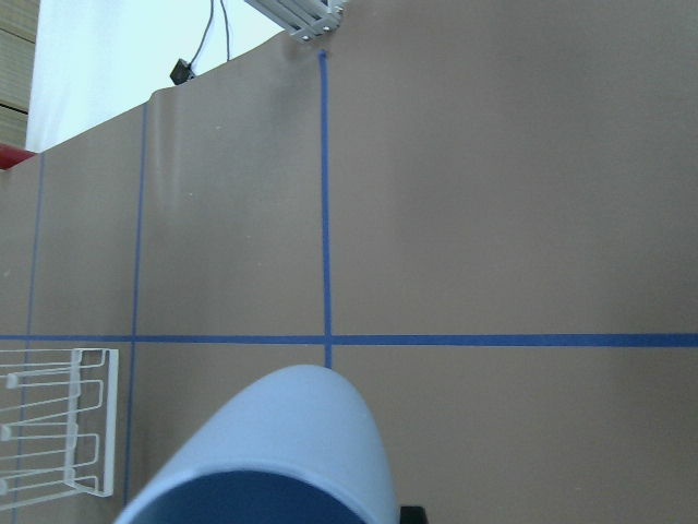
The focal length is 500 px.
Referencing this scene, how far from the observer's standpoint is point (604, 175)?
0.41 m

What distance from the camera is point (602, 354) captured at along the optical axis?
1.303ft

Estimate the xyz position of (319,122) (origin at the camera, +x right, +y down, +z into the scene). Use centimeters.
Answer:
(-3.7, -16.6, 61.0)

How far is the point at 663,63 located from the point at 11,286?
1.26m

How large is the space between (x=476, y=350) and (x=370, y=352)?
0.384 feet

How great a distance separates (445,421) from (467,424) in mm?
22

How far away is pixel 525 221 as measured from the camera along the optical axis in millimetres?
446

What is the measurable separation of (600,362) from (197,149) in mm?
607

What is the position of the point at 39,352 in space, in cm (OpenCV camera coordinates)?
(-61.7, 18.3, 100.0)

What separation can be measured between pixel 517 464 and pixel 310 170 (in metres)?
0.39

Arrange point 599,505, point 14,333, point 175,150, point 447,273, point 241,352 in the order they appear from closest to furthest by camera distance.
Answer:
point 599,505
point 447,273
point 241,352
point 175,150
point 14,333

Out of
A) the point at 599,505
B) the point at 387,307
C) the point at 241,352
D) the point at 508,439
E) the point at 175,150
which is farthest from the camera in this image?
the point at 175,150

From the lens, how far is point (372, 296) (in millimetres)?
535

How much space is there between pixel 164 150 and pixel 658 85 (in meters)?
0.68

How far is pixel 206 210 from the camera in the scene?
2.377 ft

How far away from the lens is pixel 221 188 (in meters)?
0.71

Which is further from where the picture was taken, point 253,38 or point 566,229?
point 253,38

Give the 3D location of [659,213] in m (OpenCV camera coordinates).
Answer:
(0.238, -0.036, 0.385)

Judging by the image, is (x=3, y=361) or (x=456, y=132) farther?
(x=3, y=361)

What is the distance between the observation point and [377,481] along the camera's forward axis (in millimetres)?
146

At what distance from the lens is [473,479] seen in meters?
0.45

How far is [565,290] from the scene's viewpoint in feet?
1.38

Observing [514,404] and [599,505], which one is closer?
[599,505]
